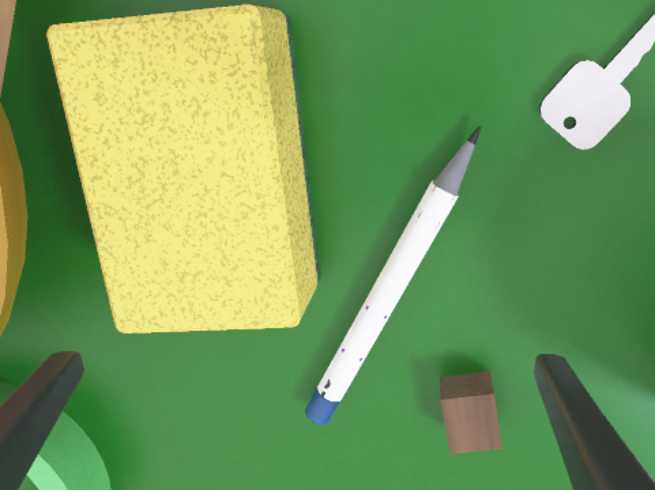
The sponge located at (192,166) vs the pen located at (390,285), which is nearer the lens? the sponge
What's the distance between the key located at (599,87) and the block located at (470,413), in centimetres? around 11.7 centimetres
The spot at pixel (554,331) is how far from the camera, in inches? around 8.8 inches
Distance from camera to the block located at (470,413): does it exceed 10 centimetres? yes
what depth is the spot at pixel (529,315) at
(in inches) around 8.8 inches
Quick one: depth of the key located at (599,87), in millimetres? around 194 millimetres
